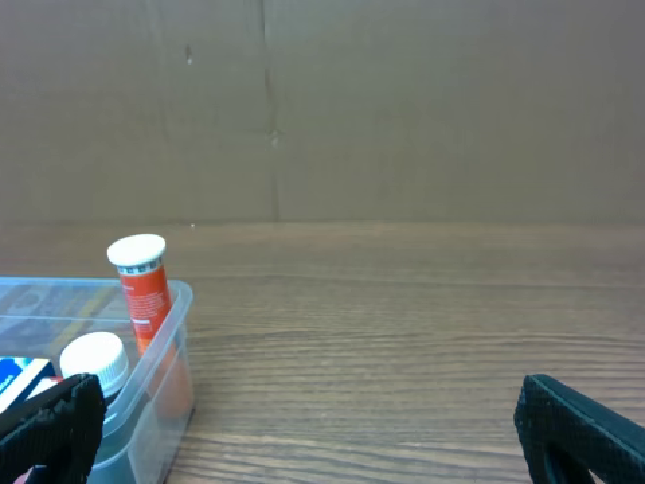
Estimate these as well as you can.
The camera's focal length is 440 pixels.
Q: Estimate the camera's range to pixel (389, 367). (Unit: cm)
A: 36.5 cm
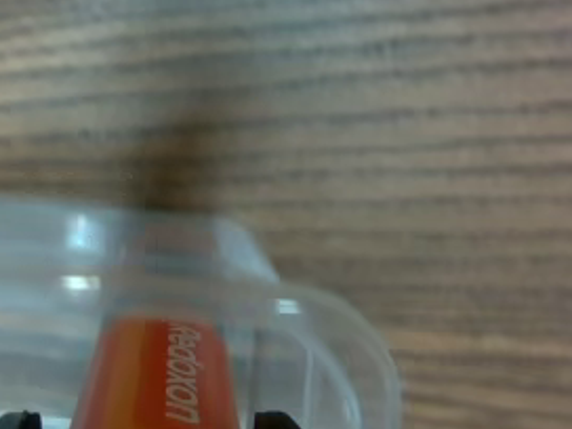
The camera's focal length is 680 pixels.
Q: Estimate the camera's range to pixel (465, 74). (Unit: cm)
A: 20.7 cm
